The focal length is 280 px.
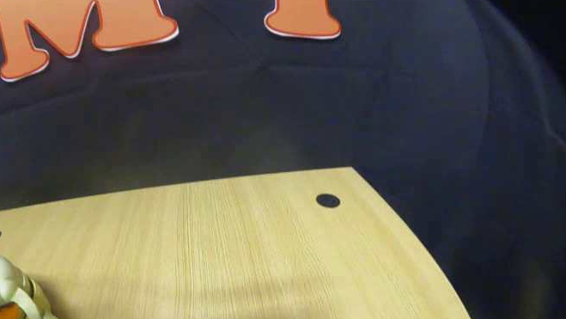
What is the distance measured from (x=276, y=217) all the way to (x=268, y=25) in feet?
1.385

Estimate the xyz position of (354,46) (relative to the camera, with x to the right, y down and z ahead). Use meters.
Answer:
(0.178, -0.280, 0.547)

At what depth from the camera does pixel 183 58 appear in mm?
456

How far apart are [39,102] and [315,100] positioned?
56.7cm

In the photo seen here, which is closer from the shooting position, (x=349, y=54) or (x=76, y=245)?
(x=76, y=245)

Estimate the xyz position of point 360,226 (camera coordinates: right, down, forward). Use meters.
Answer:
(0.163, 0.139, 0.532)

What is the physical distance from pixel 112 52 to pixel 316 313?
58.7 cm

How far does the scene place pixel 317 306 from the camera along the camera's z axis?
1.149 feet

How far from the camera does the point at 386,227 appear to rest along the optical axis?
536 millimetres

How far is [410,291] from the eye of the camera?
38.8 centimetres

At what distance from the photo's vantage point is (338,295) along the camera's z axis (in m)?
0.373

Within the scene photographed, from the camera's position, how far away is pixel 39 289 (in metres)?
0.237

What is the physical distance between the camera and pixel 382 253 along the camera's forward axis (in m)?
0.466

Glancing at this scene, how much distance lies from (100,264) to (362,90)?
0.679 meters

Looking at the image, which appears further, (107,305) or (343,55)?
(343,55)

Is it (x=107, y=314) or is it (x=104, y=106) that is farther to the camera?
(x=104, y=106)

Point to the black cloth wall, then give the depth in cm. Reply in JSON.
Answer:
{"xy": [189, 111], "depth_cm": 51.8}

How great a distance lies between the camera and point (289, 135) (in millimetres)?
620
